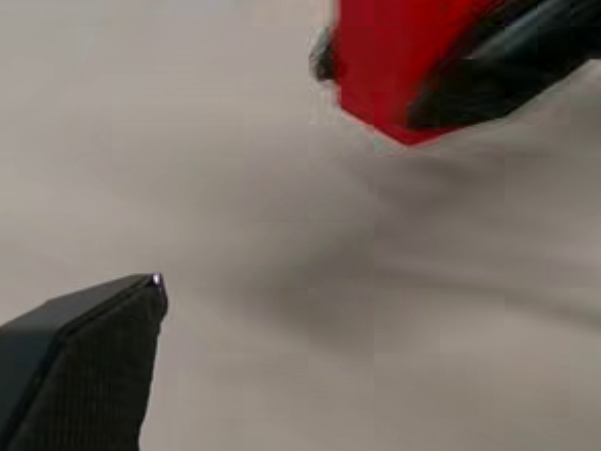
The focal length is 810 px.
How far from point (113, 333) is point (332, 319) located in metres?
0.143

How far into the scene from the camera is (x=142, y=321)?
0.098 m

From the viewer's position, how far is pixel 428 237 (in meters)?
0.255

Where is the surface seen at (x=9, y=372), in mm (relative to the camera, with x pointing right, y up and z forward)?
(-26, -13, 73)

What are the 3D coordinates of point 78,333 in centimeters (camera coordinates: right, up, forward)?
(-2.1, -1.1, 8.0)

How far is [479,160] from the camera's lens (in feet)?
0.959

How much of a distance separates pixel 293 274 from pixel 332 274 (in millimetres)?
12

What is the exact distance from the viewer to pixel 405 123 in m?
0.204

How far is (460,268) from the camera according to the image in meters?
0.238

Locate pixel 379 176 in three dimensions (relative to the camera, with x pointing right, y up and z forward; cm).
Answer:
(2.9, 1.8, 29.2)

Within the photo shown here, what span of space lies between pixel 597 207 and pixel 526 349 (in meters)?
0.075

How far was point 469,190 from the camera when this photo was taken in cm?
27.6

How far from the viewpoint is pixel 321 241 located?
261 millimetres

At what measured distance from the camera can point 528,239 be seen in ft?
0.804

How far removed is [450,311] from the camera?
0.729ft
